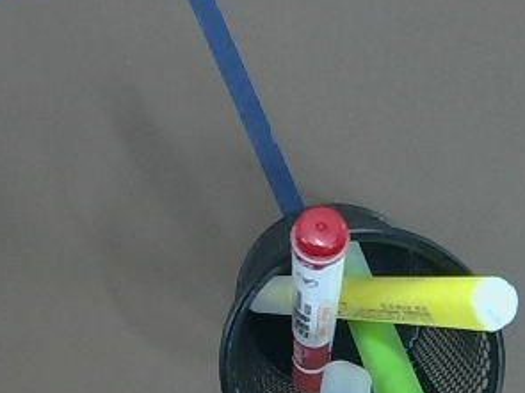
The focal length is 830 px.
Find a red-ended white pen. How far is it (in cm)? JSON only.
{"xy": [317, 237], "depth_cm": 22.5}
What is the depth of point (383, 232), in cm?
26.2
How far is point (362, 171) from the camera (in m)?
0.348
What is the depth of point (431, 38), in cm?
33.9
